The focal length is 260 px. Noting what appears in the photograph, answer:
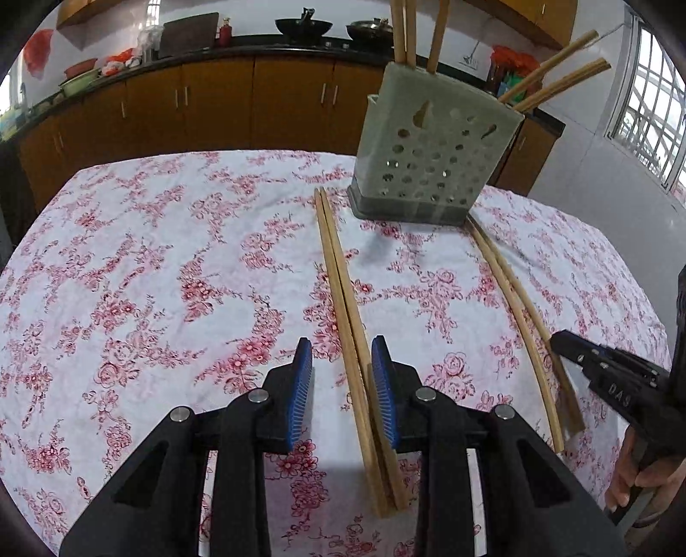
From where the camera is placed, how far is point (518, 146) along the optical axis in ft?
4.20

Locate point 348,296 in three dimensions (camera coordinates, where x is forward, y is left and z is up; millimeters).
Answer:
(176, -4, -12)

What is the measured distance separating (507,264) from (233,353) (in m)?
0.27

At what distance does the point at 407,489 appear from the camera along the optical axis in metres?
0.10

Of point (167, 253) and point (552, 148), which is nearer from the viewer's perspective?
point (167, 253)

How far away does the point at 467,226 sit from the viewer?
270 mm

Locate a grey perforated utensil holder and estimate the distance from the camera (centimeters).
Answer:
(433, 150), 19.3 centimeters

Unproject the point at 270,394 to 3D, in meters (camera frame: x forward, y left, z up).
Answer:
(0.073, 0.022, -0.036)

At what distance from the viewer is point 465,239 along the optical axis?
0.26 meters

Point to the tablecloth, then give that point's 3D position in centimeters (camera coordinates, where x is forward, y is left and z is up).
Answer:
(150,279), at (15.8, 14.1, -0.1)

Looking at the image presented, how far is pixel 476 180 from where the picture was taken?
0.22 m

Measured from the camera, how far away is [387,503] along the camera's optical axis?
0.10 meters

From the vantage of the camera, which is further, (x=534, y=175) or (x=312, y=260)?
(x=534, y=175)

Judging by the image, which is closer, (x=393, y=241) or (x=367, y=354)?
(x=367, y=354)

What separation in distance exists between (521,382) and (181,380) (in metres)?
0.23

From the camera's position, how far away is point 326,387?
0.14 metres

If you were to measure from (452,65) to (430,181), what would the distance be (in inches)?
76.78

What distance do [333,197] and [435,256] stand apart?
11.5cm

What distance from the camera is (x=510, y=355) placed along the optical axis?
0.17 m
